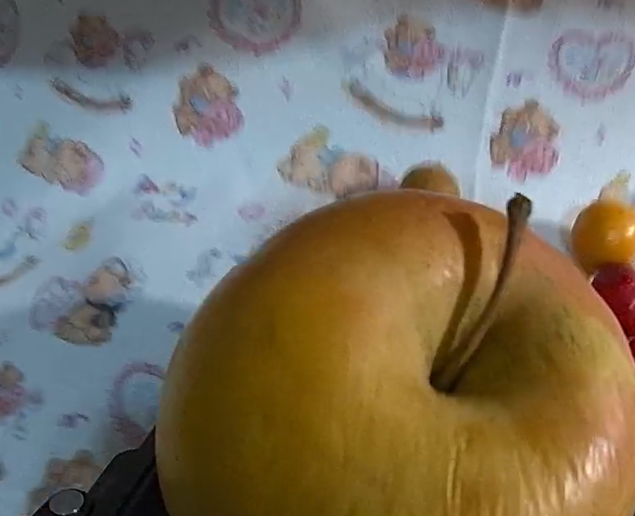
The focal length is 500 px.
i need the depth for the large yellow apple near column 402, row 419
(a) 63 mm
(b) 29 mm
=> a
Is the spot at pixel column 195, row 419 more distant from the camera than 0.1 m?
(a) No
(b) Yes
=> a
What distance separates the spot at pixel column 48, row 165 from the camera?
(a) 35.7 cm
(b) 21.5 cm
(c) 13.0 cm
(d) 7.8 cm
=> b
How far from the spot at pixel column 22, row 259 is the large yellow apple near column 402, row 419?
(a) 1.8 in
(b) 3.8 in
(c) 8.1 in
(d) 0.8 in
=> c
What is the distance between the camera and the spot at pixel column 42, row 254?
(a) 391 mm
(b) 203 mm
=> b
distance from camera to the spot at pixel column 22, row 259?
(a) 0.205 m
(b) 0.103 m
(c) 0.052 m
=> a
